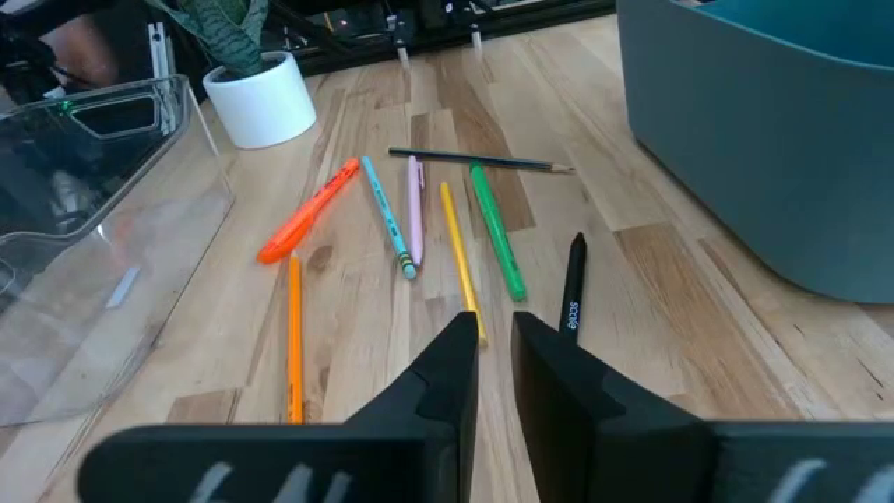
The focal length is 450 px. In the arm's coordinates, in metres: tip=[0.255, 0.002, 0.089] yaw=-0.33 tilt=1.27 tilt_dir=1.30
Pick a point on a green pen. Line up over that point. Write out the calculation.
Green pen: at (496, 231)
Spot straight below the gripper: below the picture
Offset right in the picture ≈ 0.000 m
Offset up in the picture ≈ 0.171 m
Picture right, in the arm's axes = (cos(yaw), sin(yaw)) = (cos(-0.33), sin(-0.33)) = (0.946, -0.324)
Picture up, in the arm's axes = (-sin(yaw), cos(yaw)) = (0.324, 0.946)
Move = offset right × picture right + offset up × picture up = 0.000 × (0.946, -0.324) + 0.171 × (0.324, 0.946) = (0.055, 0.162) m
Target = tip + move = (0.255, 0.002) + (0.055, 0.162) = (0.310, 0.164) m
Distance to move = √(0.055² + 0.162²) = 0.171 m
Lined up to begin with (within 0.02 m)? 0.171 ≥ 0.02, so no
